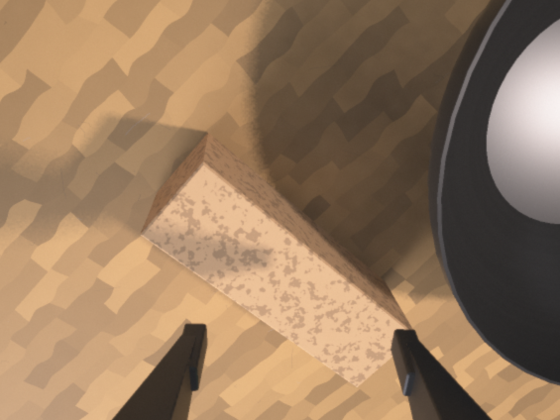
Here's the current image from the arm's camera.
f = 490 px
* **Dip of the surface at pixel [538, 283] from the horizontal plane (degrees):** 46
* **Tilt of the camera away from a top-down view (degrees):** 22
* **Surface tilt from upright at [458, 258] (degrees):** 35
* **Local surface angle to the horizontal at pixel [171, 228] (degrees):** 0
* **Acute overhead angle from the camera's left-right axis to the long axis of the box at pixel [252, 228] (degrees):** 43
